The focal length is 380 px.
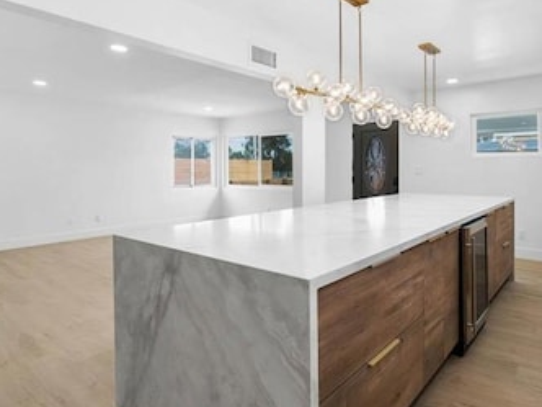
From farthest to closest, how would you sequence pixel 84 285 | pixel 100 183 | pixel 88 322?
1. pixel 100 183
2. pixel 84 285
3. pixel 88 322

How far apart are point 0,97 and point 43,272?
3.05 meters

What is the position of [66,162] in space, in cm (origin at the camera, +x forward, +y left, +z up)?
(695, 329, 74)

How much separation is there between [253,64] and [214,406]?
2725 mm

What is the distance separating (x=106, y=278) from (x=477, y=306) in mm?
3740

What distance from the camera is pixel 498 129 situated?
4708 mm

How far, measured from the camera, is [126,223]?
7807 millimetres

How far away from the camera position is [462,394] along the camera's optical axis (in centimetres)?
191

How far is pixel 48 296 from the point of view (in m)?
4.00

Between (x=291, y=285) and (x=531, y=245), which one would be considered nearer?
(x=291, y=285)

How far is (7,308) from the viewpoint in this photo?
3738mm

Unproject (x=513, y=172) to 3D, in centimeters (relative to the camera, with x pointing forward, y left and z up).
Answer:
(452, -327, 42)

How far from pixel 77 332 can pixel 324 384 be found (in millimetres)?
2446

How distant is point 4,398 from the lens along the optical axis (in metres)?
2.32

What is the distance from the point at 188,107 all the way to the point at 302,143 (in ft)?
13.6

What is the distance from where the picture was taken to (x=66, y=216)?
6.98 metres

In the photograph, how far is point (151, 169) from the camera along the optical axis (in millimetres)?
8029

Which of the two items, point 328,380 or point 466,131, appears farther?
point 466,131

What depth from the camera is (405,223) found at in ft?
6.66

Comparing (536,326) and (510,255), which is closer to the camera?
(536,326)

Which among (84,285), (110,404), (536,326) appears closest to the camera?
(110,404)

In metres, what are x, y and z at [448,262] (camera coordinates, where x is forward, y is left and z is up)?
(2.06, -1.04, -0.33)

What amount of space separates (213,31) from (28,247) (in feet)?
16.5
